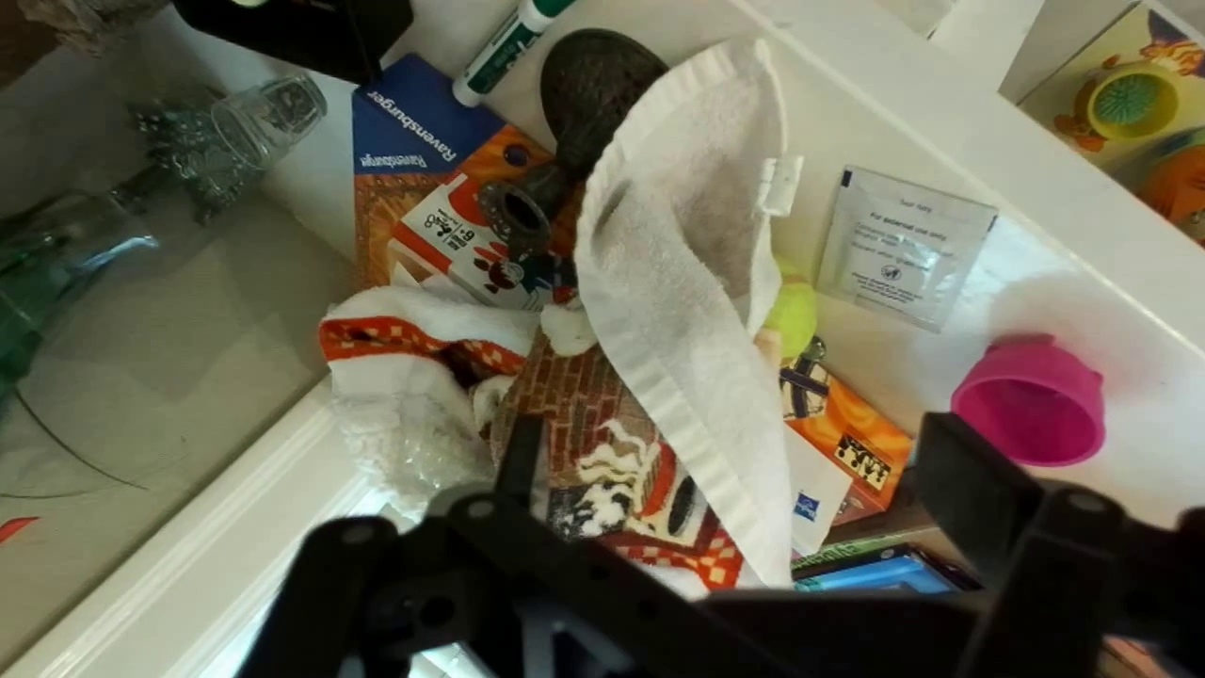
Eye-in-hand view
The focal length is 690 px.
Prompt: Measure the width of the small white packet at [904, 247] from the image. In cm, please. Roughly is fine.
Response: approximately 6 cm

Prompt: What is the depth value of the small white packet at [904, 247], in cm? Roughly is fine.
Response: approximately 31 cm

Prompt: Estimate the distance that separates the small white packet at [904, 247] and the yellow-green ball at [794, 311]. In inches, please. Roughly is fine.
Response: approximately 2 in

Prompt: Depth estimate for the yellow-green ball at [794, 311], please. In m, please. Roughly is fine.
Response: approximately 0.33 m

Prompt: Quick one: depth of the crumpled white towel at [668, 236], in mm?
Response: approximately 283 mm

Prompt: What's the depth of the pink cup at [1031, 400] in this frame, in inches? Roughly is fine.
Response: approximately 13 in

